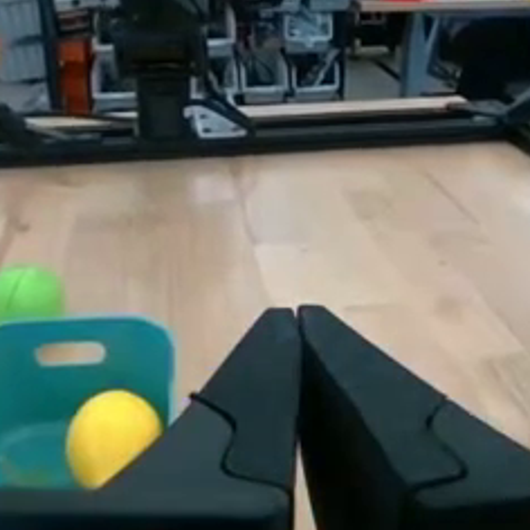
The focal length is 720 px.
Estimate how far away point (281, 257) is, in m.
0.555
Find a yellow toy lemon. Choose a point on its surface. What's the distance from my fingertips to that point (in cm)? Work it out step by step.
Where the fingertips would meet: at (291, 335), depth ~ 10.9 cm
Yellow toy lemon: at (115, 425), depth ~ 31.0 cm
Ahead = object depth - fingertip depth = 31.0 - 10.9 = 20.1 cm
Right of the fingertips ~ -5.6 cm
Down from the fingertips ~ 7.3 cm
Straight-line distance = sqrt(ahead**2 + right**2 + down**2) = sqrt(20.1**2 + (-5.6)**2 + 7.3**2) = 22.1 cm
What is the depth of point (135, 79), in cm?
73.5
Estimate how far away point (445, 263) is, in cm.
54.2
